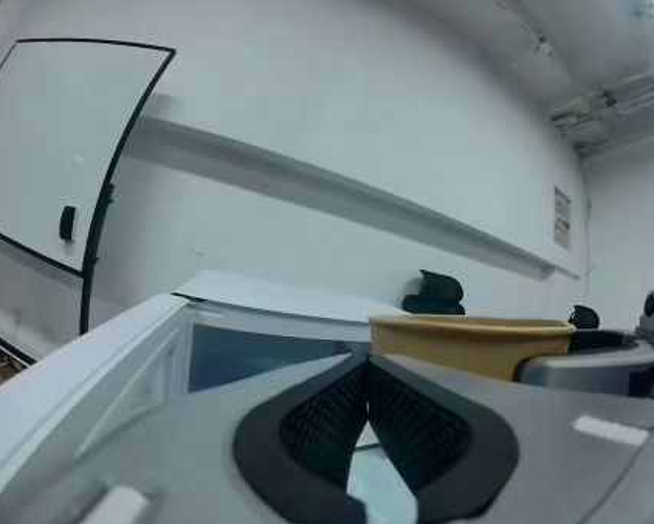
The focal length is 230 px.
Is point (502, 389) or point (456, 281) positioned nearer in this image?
point (502, 389)

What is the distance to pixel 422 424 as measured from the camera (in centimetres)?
6.7

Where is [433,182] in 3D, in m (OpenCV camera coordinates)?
(0.570, -0.435, 1.137)

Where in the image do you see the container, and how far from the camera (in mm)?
(470, 341), 146 mm

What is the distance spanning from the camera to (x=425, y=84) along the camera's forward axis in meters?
1.114

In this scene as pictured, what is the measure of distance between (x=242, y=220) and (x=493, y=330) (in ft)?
3.596

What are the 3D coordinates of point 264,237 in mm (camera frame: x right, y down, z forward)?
(-298, -111, 1103)

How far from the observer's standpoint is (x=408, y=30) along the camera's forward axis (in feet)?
3.534

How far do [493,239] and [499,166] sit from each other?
53.5cm

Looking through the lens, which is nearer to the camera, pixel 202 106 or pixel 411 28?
pixel 202 106

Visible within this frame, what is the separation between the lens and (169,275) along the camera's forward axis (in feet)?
3.317

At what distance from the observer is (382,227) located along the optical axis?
4.065ft

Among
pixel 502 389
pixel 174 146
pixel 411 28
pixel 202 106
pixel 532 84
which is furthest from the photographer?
pixel 532 84

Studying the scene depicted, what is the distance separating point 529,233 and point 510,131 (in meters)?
0.844

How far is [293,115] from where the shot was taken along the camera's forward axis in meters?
0.951

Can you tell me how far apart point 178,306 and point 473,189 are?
4.973 ft

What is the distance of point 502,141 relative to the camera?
1.293 m

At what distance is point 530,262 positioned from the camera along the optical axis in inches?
62.99
